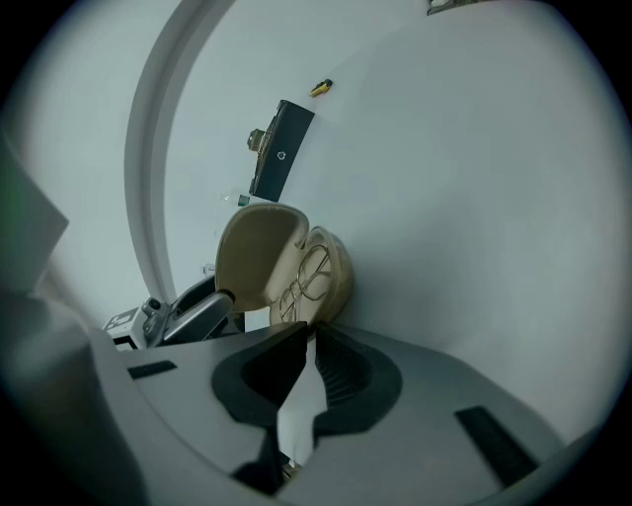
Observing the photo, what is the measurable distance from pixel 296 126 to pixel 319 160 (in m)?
0.162

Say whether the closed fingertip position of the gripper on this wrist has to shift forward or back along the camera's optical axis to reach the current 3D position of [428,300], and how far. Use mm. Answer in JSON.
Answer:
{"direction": "back", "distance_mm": 40}

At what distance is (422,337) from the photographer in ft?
0.211

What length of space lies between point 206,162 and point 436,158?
0.897 m

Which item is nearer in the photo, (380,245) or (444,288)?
(444,288)

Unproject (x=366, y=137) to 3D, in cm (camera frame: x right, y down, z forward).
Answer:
(5.0, -10.9, 12.2)

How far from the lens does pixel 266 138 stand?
314 mm

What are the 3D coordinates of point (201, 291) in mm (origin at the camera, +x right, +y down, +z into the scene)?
(-167, 61, 185)

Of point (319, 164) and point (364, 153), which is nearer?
point (364, 153)

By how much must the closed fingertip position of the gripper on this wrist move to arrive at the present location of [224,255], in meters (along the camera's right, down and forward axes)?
(-0.085, -0.047, 0.032)

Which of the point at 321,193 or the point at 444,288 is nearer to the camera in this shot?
the point at 444,288

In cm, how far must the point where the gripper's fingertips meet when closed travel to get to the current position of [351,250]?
6.7

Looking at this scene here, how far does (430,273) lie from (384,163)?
0.088 metres

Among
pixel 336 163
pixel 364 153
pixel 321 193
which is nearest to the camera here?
pixel 364 153

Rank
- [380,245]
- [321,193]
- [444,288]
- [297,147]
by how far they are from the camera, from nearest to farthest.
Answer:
1. [444,288]
2. [380,245]
3. [321,193]
4. [297,147]

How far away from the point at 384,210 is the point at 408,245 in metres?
0.032

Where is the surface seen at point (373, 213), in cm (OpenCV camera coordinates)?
(4.5, -2.7, 10.9)

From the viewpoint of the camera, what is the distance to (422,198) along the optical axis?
7.6 centimetres

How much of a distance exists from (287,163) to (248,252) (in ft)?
0.908

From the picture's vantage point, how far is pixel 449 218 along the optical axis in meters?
0.062

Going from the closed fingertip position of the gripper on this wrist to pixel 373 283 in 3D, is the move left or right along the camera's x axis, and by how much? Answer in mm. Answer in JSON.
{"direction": "right", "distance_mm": 48}

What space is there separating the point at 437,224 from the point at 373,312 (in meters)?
0.069

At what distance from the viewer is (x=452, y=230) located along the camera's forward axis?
0.060m

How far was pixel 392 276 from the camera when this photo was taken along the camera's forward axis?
0.290ft

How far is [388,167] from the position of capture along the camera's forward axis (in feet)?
0.327

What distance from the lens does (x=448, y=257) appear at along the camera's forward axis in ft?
0.199

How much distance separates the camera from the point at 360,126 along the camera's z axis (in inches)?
5.18
